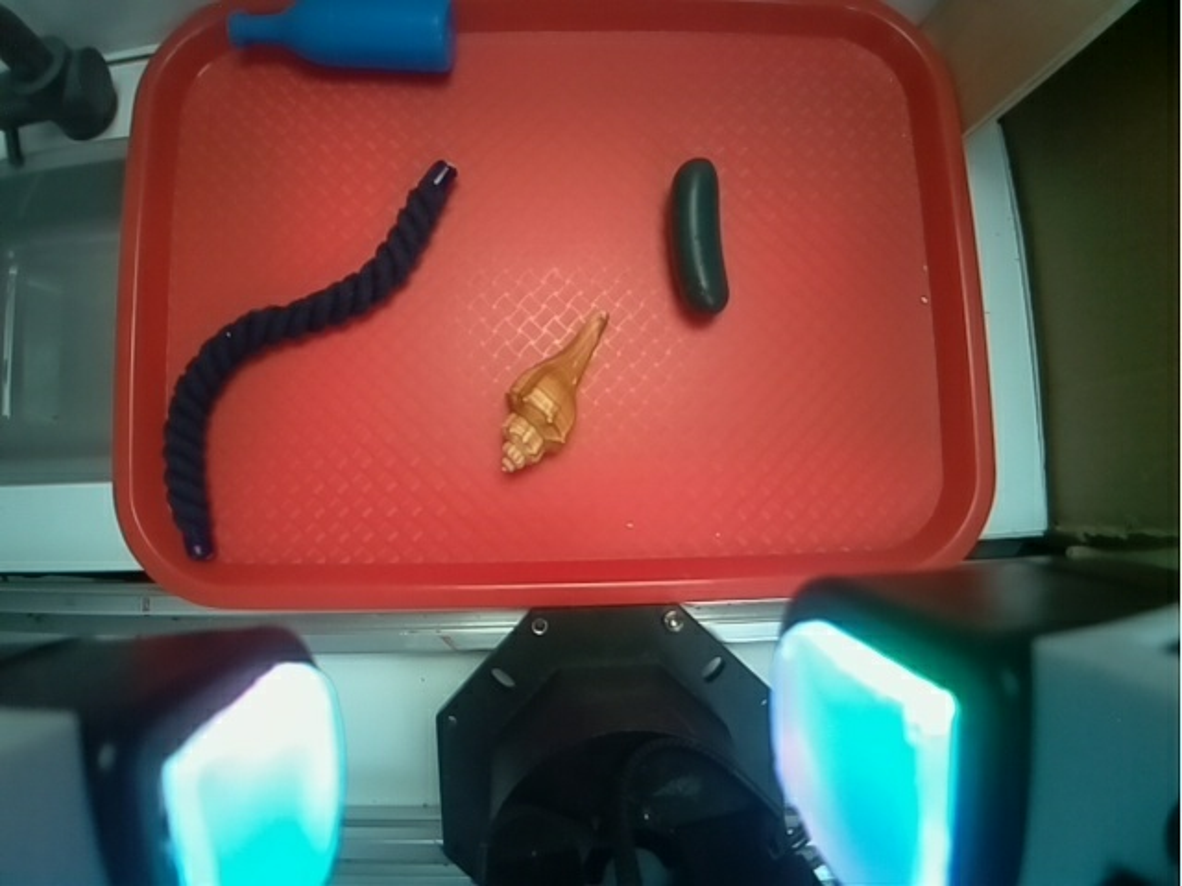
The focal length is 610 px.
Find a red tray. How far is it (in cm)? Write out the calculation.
Pixel: (553, 536)
Endpoints: (120, 304), (979, 304)
Apparent size = 979 - 120 = 859 px
Real size ≈ 40.4 cm
Distance = focal length * real size / apparent size = 610 * 40.4 / 859 = 28.7 cm
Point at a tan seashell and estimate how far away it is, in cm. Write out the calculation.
Pixel: (549, 397)
Endpoints: (517, 380), (576, 399)
Apparent size = sqrt((576 - 517)^2 + (399 - 380)^2) = 62 px
Real size ≈ 2.7 cm
Distance = focal length * real size / apparent size = 610 * 2.7 / 62 = 26.6 cm
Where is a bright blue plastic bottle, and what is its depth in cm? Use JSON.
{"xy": [349, 35], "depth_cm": 27.0}
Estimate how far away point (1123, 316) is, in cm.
24.5
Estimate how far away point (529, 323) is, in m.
0.286
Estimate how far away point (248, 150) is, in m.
0.288
